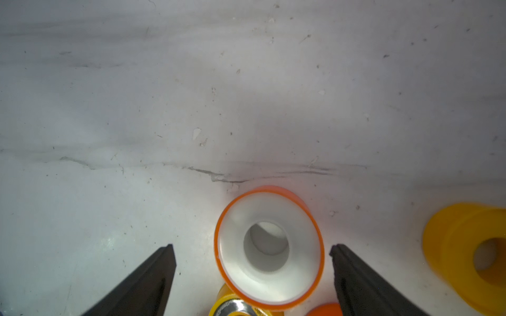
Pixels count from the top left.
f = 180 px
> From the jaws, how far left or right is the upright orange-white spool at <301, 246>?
1.3 in to the right.
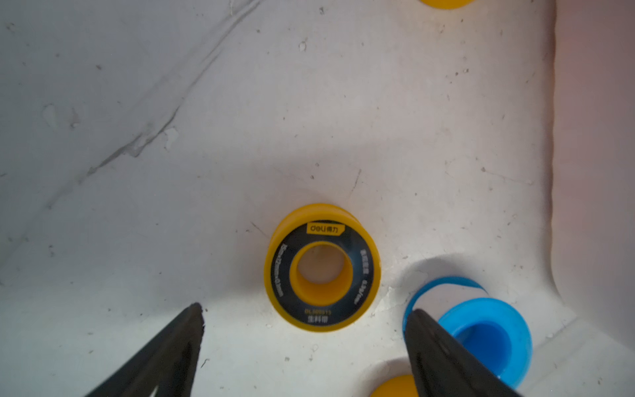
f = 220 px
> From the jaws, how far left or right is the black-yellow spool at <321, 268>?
0.2 in to the right.
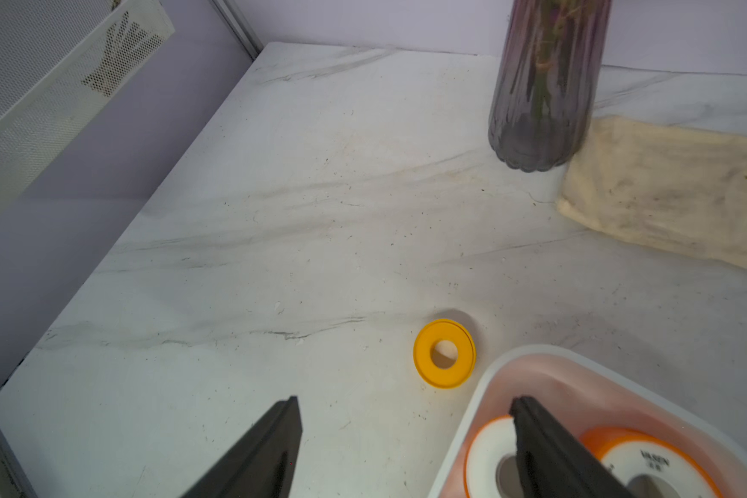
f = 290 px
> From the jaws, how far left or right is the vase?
4.9 in to the right.
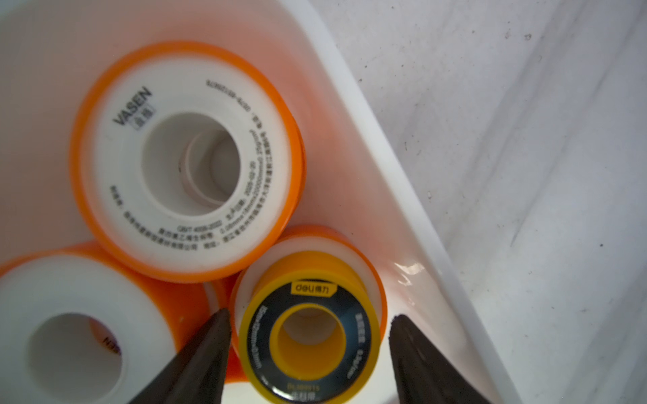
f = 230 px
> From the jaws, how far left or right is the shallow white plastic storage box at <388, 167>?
0.7 in to the right.
